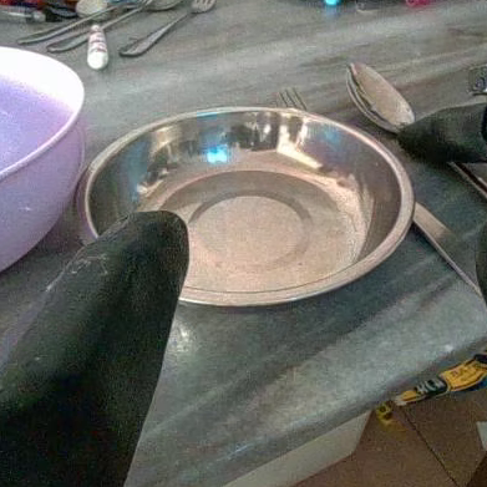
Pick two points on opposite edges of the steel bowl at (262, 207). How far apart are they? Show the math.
True span ≈ 13.7 cm
Opposite edges: (79, 207), (412, 207)
Apparent span = 412 - 79 = 333 px
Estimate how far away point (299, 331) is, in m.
0.194
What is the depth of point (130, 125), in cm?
31.3
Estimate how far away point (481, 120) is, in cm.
24.3
